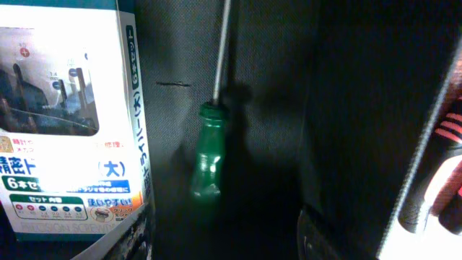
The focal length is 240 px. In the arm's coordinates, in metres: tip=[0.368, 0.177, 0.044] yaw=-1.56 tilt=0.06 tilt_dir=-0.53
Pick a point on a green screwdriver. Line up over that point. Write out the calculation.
Green screwdriver: pixel (206, 191)
Going straight down, the gripper lands at: (226, 155)
Error right in the image ≈ -0.012 m
Error up in the image ≈ -0.016 m
Image right, in the arm's axes = (cos(yaw), sin(yaw)) = (cos(-1.56), sin(-1.56)) = (0.011, -1.000)
Image up, in the arm's axes = (-sin(yaw), cos(yaw)) = (1.000, 0.011)
Move = error right * image right + error up * image up = -0.012 * (0.011, -1.000) + (-0.016) * (1.000, 0.011) = (-0.016, 0.012) m
Target = tip + move = (0.368, 0.177) + (-0.016, 0.012) = (0.352, 0.189) m
Length of the move = sqrt((-0.016)^2 + 0.012^2) = 0.02000 m
Lined up already (within 0.02 m)? 0.02000 >= 0.02, so no
